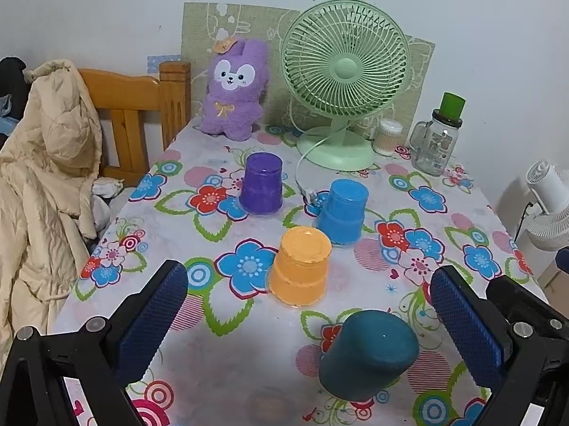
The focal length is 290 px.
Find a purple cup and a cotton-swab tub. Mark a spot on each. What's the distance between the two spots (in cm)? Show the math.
Purple cup: at (262, 182), depth ≈ 40.9 cm
Cotton-swab tub: at (388, 136), depth ≈ 65.5 cm
Gap in the image plane ≈ 27.2 cm
Depth gap = 65.5 - 40.9 = 24.6 cm
Straight-line distance = √(gap in the image plane² + depth gap²) = √(27.2² + 24.6²) = 36.7 cm
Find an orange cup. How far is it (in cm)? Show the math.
Location: (301, 265)
Opposite edges: (273, 260), (328, 271)
Span in pixels = √((328 - 273)² + (271 - 260)²) = 56 px
Actual span ≈ 5.9 cm
Distance from the camera = focal length × actual span / span in pixels = 290 × 5.9 / 56 = 30.6 cm
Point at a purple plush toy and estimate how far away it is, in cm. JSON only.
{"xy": [235, 89], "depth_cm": 57.3}
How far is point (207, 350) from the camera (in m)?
0.250
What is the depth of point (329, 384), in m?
0.218
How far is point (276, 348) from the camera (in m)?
0.268
